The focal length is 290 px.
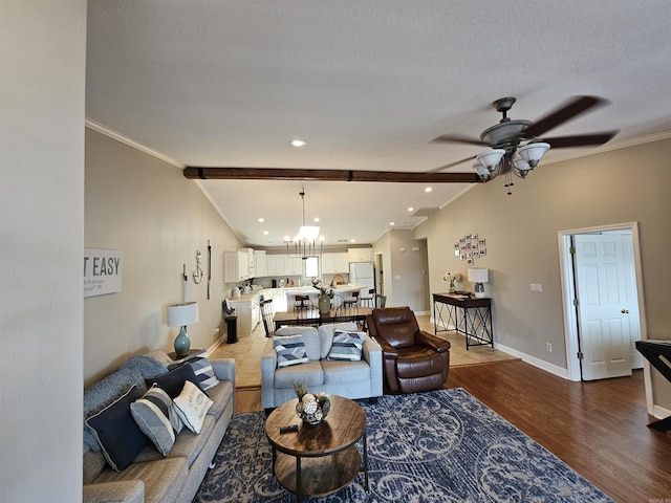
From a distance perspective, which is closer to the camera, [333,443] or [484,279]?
[333,443]

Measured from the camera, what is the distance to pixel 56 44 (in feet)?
3.22

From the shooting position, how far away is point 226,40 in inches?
63.9

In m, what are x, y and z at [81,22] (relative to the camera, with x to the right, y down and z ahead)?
(-0.99, -0.89, 1.11)

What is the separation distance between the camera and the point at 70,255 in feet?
3.33

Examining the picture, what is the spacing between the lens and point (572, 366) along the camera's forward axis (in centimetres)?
381

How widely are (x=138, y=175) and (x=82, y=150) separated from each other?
246cm

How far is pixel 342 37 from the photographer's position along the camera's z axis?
5.33 ft

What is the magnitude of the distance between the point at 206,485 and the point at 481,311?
515 cm

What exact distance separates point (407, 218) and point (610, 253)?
13.8ft

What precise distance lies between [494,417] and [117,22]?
4.25m

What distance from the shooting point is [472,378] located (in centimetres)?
390

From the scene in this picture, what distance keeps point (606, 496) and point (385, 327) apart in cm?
252

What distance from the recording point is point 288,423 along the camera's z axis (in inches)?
85.5

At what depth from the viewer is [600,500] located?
1.91 metres

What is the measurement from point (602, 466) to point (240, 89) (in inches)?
158

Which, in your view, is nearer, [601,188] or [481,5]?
[481,5]

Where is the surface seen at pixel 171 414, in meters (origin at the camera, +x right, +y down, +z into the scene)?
(-1.18, 1.17, 2.05)

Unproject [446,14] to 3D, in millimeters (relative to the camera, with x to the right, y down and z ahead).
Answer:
(576, -1236, 1484)

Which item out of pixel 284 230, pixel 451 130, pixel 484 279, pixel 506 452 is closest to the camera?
pixel 506 452

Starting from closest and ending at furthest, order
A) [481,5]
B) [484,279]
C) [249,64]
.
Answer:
1. [481,5]
2. [249,64]
3. [484,279]

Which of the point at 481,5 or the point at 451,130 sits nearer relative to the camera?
the point at 481,5

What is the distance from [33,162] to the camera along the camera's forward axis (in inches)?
34.2
